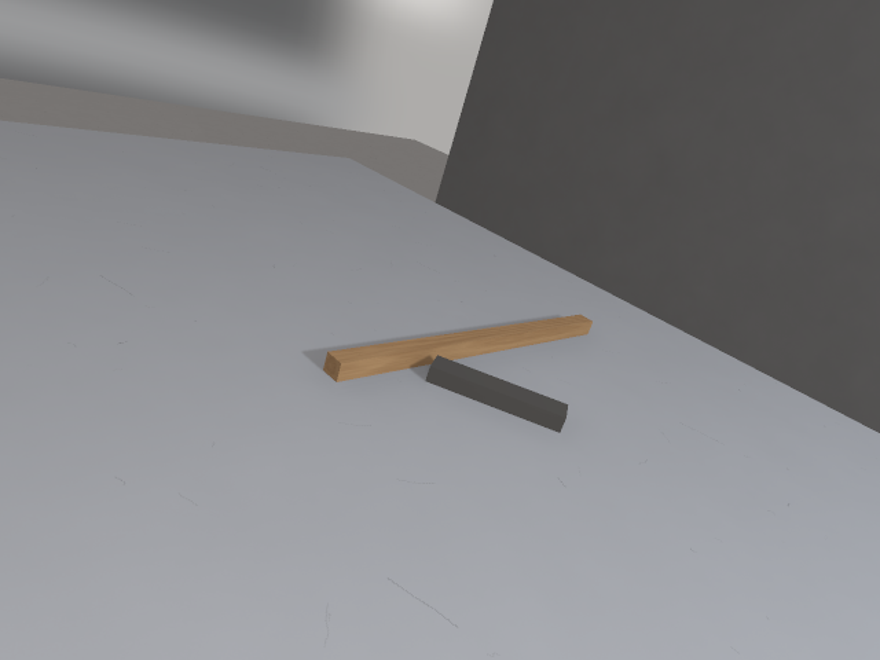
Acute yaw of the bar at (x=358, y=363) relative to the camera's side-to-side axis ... 44°
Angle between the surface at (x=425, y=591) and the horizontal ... 0°
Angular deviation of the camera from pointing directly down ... 67°
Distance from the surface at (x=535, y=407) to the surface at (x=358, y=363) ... 110 mm
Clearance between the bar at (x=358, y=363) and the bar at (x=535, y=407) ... 6 mm
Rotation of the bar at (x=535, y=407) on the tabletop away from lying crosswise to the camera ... 14°
